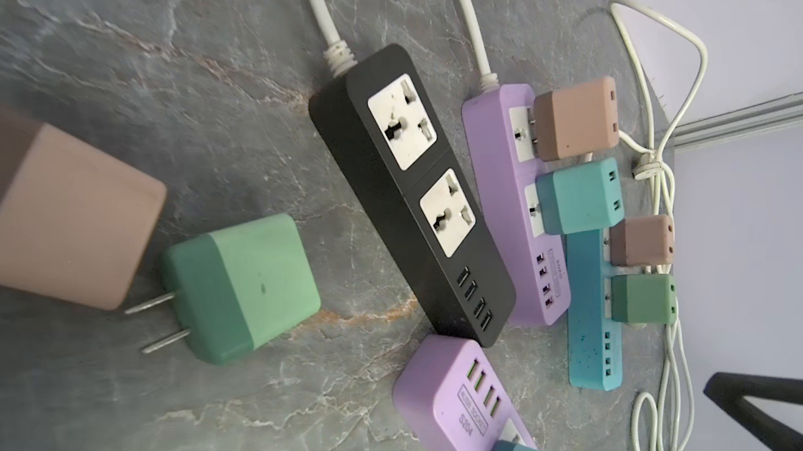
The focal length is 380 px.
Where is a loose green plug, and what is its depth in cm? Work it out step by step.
Pixel: (242, 287)
Edge pixels: (199, 236), (242, 355)
Size in pixels = sqrt((242 - 199)**2 + (355 - 236)**2) = 127 px
True size ~ 4.0 cm
Depth = focal length * true size / size in pixels = 380 * 4.0 / 127 = 12.0 cm
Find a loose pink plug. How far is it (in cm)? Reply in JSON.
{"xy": [27, 206], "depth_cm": 9.7}
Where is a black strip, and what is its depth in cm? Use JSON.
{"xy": [411, 188], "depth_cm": 18.6}
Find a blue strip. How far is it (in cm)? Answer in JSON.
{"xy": [592, 298], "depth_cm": 34.7}
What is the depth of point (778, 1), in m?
0.495
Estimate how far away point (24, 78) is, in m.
0.117
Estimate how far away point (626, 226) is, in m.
0.350
